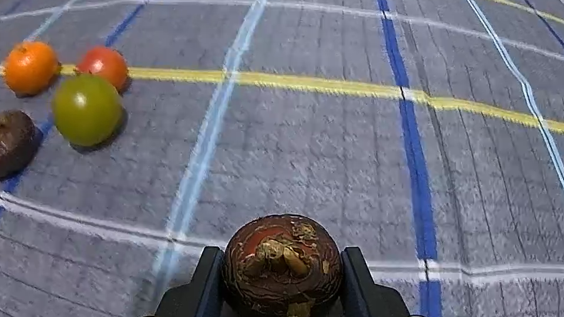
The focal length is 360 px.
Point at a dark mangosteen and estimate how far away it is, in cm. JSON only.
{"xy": [282, 271], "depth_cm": 9.9}
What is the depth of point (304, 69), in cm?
21.4
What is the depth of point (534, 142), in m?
0.179
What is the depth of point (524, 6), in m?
0.324
